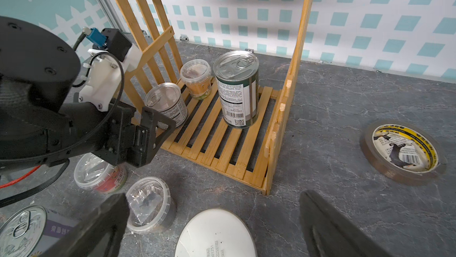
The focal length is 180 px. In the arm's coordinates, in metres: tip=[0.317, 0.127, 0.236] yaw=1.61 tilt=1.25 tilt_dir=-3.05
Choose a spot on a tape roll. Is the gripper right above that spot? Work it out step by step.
Tape roll: at (386, 127)
Going straight down, the gripper lands at: (233, 252)
Offset right in the picture ≈ 0.279 m
Offset up in the picture ≈ 0.173 m
Picture right, in the arm's axes = (cos(yaw), sin(yaw)) = (cos(1.61), sin(1.61)) = (-0.039, 0.999)
Picture up, in the arm's axes = (-sin(yaw), cos(yaw)) = (-0.999, -0.039)
Move = offset right × picture right + offset up × picture up = 0.279 × (-0.039, 0.999) + 0.173 × (-0.999, -0.039) = (-0.184, 0.272) m
Target = tip + move = (0.317, 0.127) + (-0.184, 0.272) = (0.133, 0.399) m
Distance to move = √((-0.184)² + 0.272²) = 0.328 m
Lined up (within 0.02 m)? 0.328 ≥ 0.02, so no
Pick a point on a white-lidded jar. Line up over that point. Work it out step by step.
White-lidded jar: at (195, 71)
Going straight down, the gripper lands at: (233, 252)
Offset right in the picture ≈ -0.066 m
Offset up in the picture ≈ 0.311 m
Picture right, in the arm's axes = (cos(yaw), sin(yaw)) = (cos(1.61), sin(1.61)) = (-0.039, 0.999)
Picture up, in the arm's axes = (-sin(yaw), cos(yaw)) = (-0.999, -0.039)
Move = offset right × picture right + offset up × picture up = -0.066 × (-0.039, 0.999) + 0.311 × (-0.999, -0.039) = (-0.308, -0.078) m
Target = tip + move = (0.317, 0.127) + (-0.308, -0.078) = (0.009, 0.049) m
Distance to move = √((-0.308)² + (-0.078)²) = 0.318 m
Already lined up (within 0.02 m)? 0.318 ≥ 0.02, so no
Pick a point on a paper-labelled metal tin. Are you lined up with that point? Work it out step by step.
Paper-labelled metal tin: at (163, 99)
Going straight down, the gripper lands at: (233, 252)
Offset right in the picture ≈ -0.130 m
Offset up in the picture ≈ 0.238 m
Picture right, in the arm's axes = (cos(yaw), sin(yaw)) = (cos(1.61), sin(1.61)) = (-0.039, 0.999)
Picture up, in the arm's axes = (-sin(yaw), cos(yaw)) = (-0.999, -0.039)
Move = offset right × picture right + offset up × picture up = -0.130 × (-0.039, 0.999) + 0.238 × (-0.999, -0.039) = (-0.233, -0.139) m
Target = tip + move = (0.317, 0.127) + (-0.233, -0.139) = (0.084, -0.012) m
Distance to move = √((-0.233)² + (-0.139)²) = 0.271 m
Lined up (within 0.02 m)? 0.271 ≥ 0.02, so no
